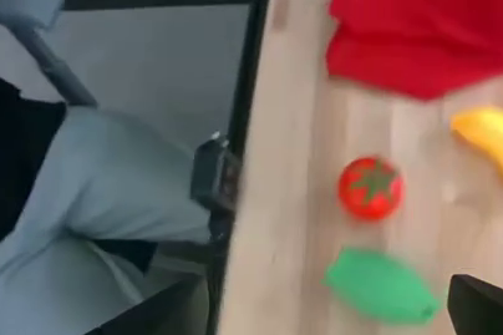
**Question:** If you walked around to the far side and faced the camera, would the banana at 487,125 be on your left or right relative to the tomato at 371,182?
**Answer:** Left.

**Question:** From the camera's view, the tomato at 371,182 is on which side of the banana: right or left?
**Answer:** Left.

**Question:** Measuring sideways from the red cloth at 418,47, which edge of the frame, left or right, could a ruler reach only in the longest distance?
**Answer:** Left.

